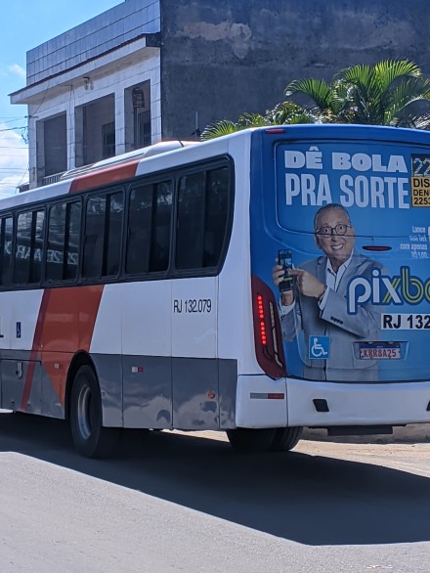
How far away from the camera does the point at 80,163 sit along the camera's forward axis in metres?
39.2

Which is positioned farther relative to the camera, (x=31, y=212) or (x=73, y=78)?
(x=73, y=78)

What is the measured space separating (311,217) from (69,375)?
191 inches

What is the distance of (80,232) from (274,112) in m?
13.6

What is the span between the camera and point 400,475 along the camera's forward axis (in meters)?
12.5

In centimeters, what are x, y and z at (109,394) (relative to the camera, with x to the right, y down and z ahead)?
(-119, 122, 1313)

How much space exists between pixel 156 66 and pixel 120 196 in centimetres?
2150

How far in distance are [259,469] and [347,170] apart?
156 inches

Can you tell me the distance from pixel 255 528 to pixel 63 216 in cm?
627

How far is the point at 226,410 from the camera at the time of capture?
35.1 feet

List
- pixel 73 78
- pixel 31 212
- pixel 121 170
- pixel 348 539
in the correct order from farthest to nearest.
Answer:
1. pixel 73 78
2. pixel 31 212
3. pixel 121 170
4. pixel 348 539

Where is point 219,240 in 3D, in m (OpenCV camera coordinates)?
(0.04, -0.44, 11.00)

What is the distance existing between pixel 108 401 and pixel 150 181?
256cm

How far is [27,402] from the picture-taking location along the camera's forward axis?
51.1ft

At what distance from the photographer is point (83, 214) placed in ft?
46.7

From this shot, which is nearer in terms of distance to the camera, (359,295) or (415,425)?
(359,295)

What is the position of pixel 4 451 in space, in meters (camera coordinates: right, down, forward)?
(-2.74, 2.14, 15.06)

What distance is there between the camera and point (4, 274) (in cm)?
1666

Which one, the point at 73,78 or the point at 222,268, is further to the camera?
the point at 73,78

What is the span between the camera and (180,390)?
38.2ft

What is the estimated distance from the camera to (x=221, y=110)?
3493 cm

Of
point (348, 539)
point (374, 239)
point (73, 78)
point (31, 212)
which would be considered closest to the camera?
point (348, 539)

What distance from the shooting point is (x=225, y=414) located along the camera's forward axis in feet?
35.2
